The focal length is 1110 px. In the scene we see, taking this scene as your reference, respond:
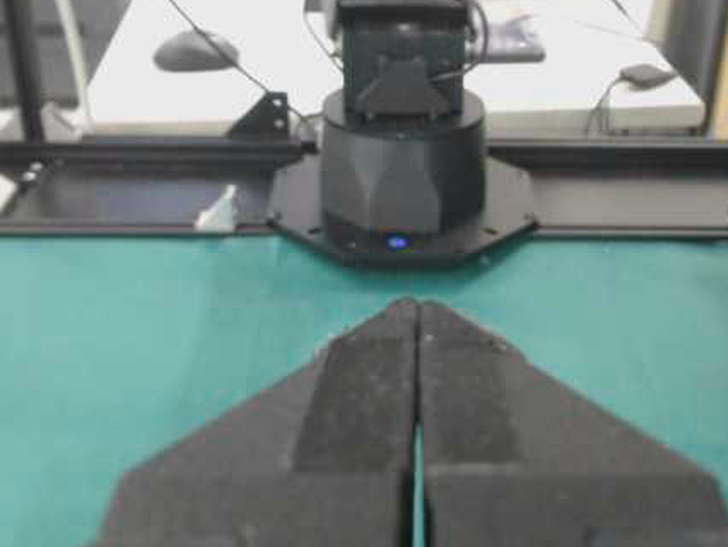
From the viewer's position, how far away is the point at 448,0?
732 millimetres

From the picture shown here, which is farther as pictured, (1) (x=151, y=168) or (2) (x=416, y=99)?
(1) (x=151, y=168)

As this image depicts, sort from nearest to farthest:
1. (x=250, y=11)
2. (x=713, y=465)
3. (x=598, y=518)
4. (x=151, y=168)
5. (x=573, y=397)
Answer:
(x=598, y=518) → (x=573, y=397) → (x=713, y=465) → (x=151, y=168) → (x=250, y=11)

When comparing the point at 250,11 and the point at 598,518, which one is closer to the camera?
the point at 598,518

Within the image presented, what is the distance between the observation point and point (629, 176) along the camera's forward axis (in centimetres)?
93.2

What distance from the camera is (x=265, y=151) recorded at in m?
0.955

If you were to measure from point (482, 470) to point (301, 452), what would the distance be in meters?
0.017

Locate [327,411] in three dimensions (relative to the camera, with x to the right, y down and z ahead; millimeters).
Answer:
(-4, 14, 111)

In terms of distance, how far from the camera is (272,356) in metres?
0.692

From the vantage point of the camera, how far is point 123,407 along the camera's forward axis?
2.120ft

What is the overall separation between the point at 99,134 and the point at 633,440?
0.995m

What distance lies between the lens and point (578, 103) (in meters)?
1.101

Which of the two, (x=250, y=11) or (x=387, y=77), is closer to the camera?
(x=387, y=77)

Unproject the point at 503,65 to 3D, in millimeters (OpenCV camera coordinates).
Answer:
(151, -225, 1202)

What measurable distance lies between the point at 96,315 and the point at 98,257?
8.3 centimetres

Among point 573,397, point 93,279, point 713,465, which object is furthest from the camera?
point 93,279

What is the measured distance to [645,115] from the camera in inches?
43.33

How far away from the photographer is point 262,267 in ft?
2.604

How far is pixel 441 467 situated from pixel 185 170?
869mm

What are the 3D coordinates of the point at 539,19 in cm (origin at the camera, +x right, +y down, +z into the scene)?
(21.5, -31.1, 136.0)

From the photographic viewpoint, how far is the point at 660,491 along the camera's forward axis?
0.091 m

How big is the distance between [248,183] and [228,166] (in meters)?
0.040

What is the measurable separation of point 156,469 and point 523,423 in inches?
1.37
